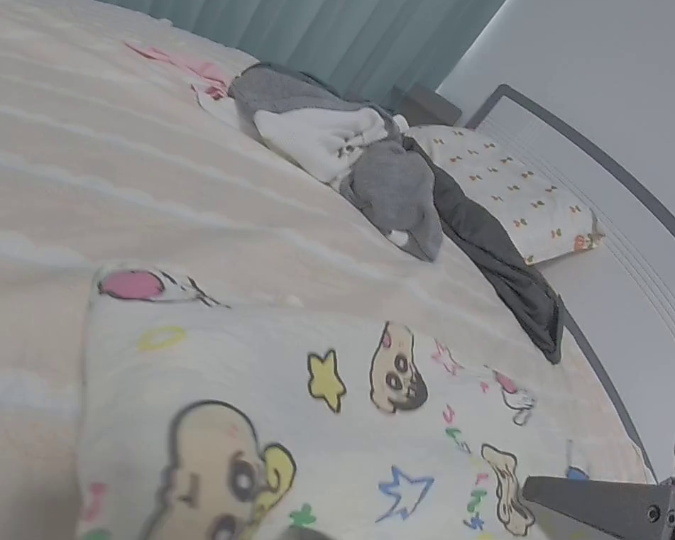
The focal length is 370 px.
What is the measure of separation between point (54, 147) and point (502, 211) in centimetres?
107.8

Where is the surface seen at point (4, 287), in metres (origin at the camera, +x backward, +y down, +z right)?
(-0.111, 0.001, -0.134)

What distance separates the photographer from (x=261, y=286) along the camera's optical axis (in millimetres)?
223

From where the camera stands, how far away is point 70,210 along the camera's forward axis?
168 millimetres

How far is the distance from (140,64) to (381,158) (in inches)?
13.39

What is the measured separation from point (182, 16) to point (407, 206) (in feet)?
4.03

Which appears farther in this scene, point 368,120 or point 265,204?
point 368,120

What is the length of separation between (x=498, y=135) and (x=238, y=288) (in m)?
1.55

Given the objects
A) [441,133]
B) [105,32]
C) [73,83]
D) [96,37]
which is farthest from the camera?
[441,133]

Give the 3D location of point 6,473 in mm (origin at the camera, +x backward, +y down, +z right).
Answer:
(-67, 59, -95)

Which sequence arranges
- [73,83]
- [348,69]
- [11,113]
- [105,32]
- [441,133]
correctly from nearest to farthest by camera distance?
[11,113], [73,83], [105,32], [441,133], [348,69]

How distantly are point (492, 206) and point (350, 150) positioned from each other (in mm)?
739

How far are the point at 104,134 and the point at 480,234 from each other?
2.046ft

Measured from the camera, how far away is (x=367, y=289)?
0.31 meters

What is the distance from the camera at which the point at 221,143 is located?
0.36m

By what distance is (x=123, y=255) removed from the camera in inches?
6.66

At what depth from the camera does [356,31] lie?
147.5 centimetres

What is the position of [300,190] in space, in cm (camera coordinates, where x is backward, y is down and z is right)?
(-38.9, -8.2, -3.6)

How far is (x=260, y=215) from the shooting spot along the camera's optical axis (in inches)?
11.45

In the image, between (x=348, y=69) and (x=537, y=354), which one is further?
(x=348, y=69)

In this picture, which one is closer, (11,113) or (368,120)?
(11,113)

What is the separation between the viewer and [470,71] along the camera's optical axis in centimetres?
168.9

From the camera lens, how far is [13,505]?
0.06 m
